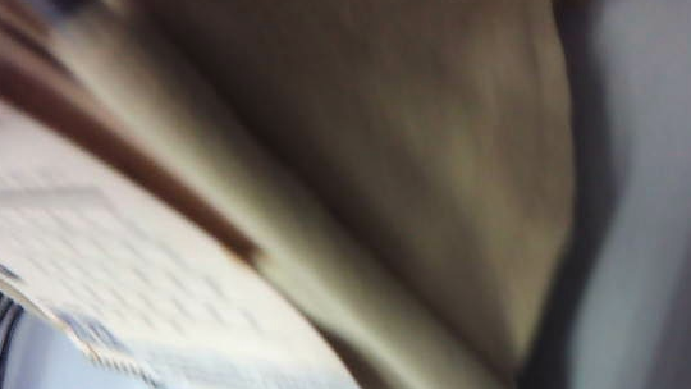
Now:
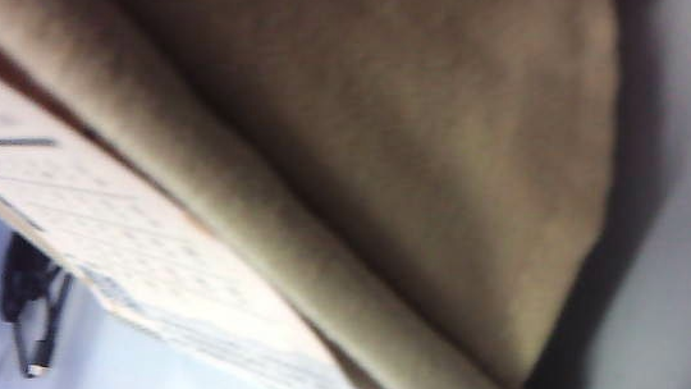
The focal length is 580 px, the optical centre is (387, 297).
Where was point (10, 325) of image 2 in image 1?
out of view
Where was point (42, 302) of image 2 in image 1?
out of view
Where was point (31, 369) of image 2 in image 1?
out of view
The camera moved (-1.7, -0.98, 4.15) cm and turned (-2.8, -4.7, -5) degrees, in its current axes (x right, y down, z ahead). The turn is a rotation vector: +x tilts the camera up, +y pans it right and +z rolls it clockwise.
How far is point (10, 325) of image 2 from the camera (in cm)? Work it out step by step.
Match in image 1: out of view, so can't triangulate
Depth by eye ≈ 47.0 cm
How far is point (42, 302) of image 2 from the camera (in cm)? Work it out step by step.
Match in image 1: out of view, so can't triangulate
Depth by eye ≈ 43.3 cm
